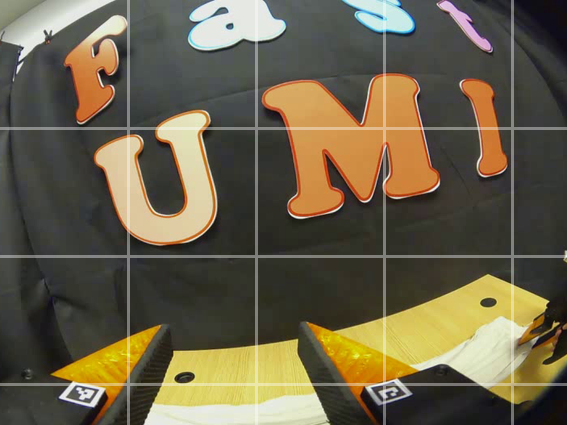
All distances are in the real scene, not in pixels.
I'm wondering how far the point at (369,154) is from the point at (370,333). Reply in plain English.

I get 19.3 inches.

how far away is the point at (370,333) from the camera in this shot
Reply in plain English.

Roughly 22.5 inches from the viewpoint.

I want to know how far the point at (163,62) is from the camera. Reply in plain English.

The camera is 19.7 inches from the point at (163,62).

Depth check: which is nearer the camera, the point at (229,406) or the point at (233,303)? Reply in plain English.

The point at (229,406) is the nearer one.

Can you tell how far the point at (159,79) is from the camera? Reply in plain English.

It's 19.9 inches away.

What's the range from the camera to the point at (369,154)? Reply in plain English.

The depth is 21.0 inches.

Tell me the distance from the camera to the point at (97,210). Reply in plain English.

Looks like 22.4 inches.

